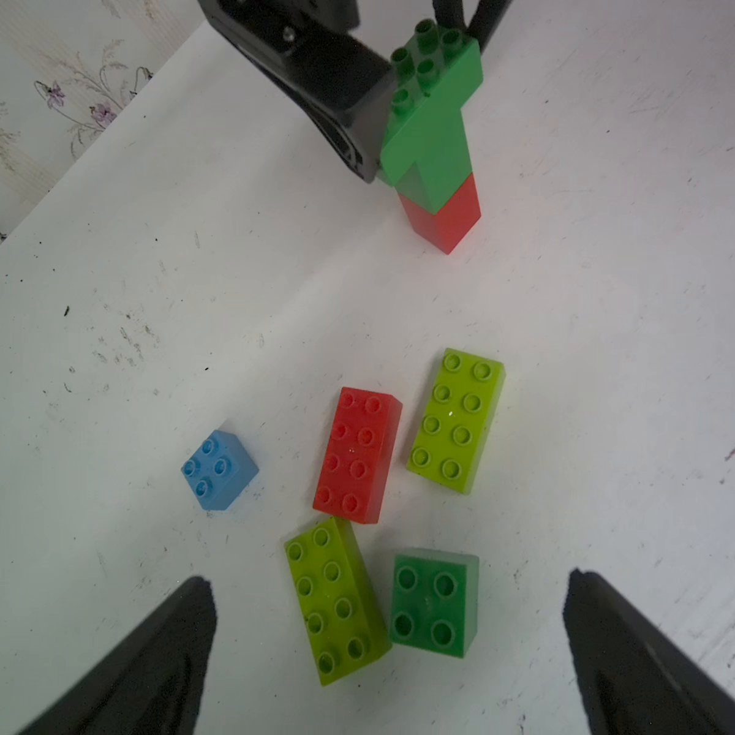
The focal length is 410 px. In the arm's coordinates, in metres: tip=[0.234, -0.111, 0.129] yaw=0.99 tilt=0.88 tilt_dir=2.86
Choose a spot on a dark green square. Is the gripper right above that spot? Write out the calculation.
Dark green square: pixel (433, 601)
Going straight down, the gripper lands at: (466, 565)
Gap right in the image ≈ -0.013 m
Gap up in the image ≈ -0.012 m
Image right, in the arm's axes = (cos(yaw), sin(yaw)) = (cos(0.99), sin(0.99)) = (0.549, 0.836)
Image up, in the arm's axes = (-sin(yaw), cos(yaw)) = (-0.836, 0.549)
Move = gap right · image right + gap up · image up = -0.013 · (0.549, 0.836) + (-0.012) · (-0.836, 0.549) = (0.003, -0.017) m
New position = tip + move = (0.234, -0.111) + (0.003, -0.017) = (0.237, -0.128) m
Distance to move = √(0.003² + (-0.017)²) = 0.017 m
Lined up (within 0.02 m)? 0.017 < 0.02, so yes
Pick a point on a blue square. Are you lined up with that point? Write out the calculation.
Blue square: pixel (218, 469)
Going straight down, the gripper lands at: (466, 565)
Gap right in the image ≈ -0.146 m
Gap up in the image ≈ 0.044 m
Image right, in the arm's axes = (cos(yaw), sin(yaw)) = (cos(0.99), sin(0.99)) = (0.549, 0.836)
Image up, in the arm's axes = (-sin(yaw), cos(yaw)) = (-0.836, 0.549)
Move = gap right · image right + gap up · image up = -0.146 · (0.549, 0.836) + 0.044 · (-0.836, 0.549) = (-0.117, -0.098) m
New position = tip + move = (0.234, -0.111) + (-0.117, -0.098) = (0.117, -0.209) m
Distance to move = √((-0.117)² + (-0.098)²) = 0.153 m
Lined up (within 0.02 m)? 0.153 ≥ 0.02, so no
